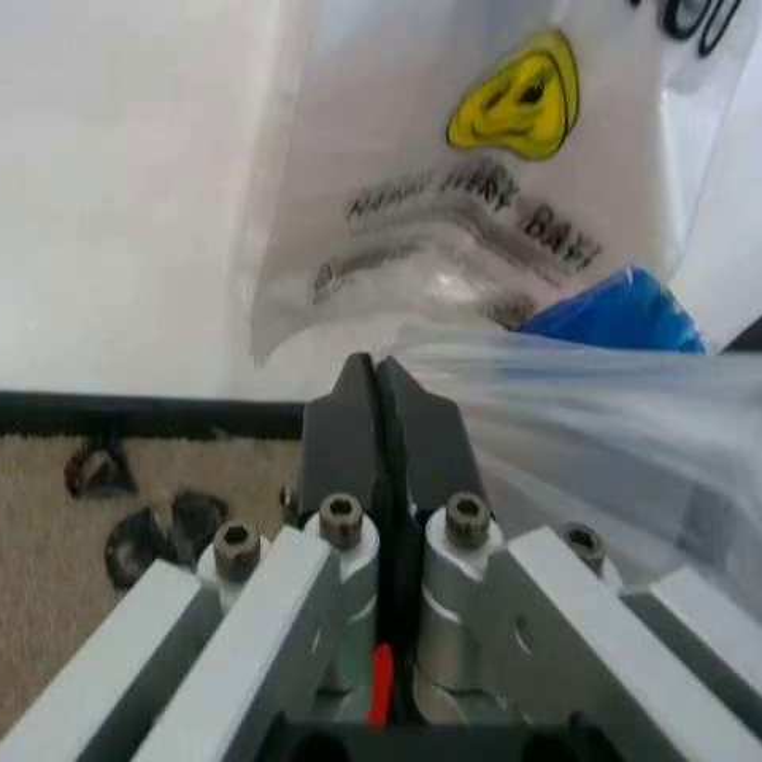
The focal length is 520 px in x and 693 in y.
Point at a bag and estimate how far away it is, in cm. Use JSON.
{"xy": [477, 157], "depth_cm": 37.4}
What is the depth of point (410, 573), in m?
0.096
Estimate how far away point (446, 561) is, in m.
0.087
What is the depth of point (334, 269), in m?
0.387
